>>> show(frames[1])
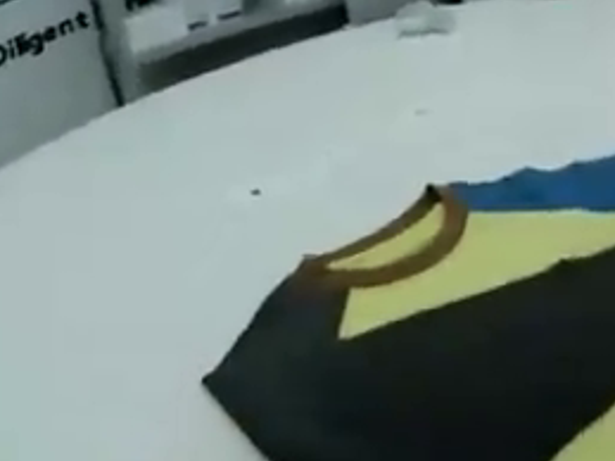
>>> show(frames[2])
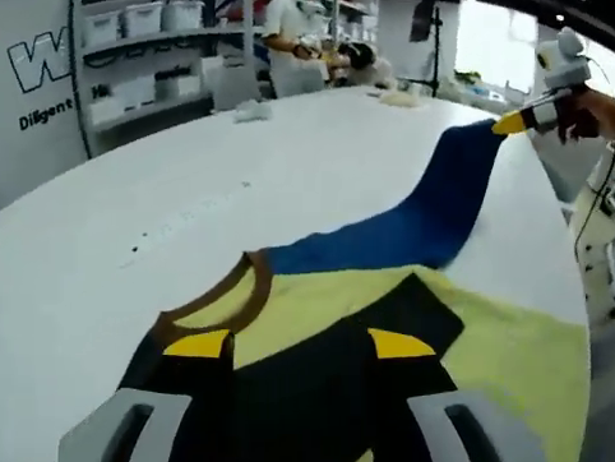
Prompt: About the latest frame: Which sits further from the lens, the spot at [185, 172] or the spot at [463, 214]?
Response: the spot at [185, 172]

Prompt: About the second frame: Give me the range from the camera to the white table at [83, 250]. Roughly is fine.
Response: 12 inches

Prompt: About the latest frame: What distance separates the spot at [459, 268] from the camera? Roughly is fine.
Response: 12 inches

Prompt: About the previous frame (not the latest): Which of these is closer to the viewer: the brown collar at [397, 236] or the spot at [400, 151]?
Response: the brown collar at [397, 236]

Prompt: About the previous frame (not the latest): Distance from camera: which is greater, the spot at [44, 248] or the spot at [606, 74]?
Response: the spot at [606, 74]

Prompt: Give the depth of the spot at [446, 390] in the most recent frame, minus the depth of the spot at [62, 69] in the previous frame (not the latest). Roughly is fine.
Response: -86 inches

